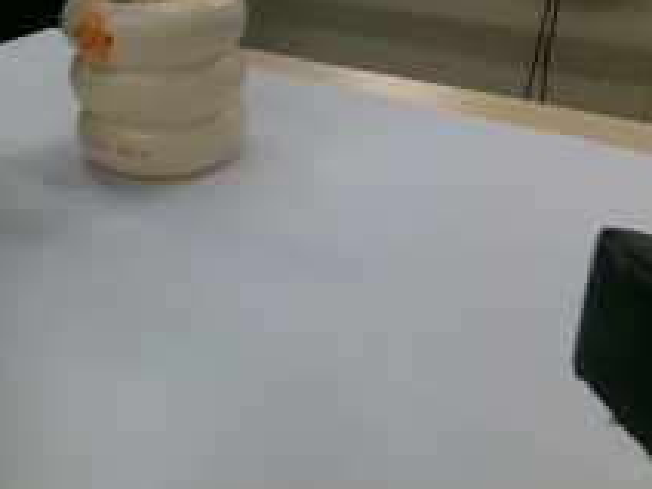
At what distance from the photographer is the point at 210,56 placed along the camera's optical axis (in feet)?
1.121

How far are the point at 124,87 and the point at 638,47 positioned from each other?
1.300m

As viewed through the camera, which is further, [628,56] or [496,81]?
[496,81]

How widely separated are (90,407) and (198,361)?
0.043 m

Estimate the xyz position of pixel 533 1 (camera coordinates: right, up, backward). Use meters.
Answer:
(0.410, 0.492, -1.415)

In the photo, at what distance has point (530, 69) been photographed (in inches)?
58.25

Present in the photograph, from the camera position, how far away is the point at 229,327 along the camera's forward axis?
26.4 cm

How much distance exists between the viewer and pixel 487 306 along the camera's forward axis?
0.939 feet

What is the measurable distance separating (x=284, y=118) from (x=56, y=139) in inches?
5.95

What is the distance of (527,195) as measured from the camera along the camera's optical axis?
0.368 meters

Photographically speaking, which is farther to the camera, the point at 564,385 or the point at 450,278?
the point at 450,278

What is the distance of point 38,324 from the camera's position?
25.8 cm

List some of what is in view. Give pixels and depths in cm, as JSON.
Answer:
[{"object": "holder", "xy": [158, 75], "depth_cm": 33.2}]

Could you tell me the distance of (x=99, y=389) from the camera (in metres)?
0.232

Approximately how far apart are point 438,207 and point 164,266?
0.142m

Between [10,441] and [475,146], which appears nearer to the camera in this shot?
[10,441]

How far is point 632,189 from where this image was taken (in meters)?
0.375

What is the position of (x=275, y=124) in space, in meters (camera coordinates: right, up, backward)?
(-0.034, 0.079, -0.438)
